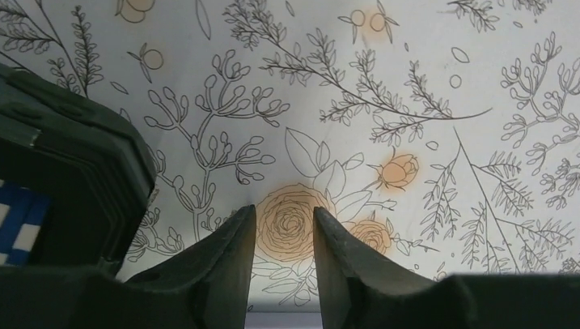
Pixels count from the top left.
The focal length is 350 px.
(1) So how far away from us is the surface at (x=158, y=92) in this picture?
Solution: 127 millimetres
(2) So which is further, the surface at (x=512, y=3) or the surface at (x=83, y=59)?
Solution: The surface at (x=512, y=3)
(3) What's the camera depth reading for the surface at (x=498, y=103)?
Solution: 168 millimetres
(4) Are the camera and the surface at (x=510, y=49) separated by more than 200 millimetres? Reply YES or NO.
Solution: NO
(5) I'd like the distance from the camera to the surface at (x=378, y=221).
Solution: 170 millimetres
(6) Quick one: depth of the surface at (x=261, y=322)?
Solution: 167 millimetres
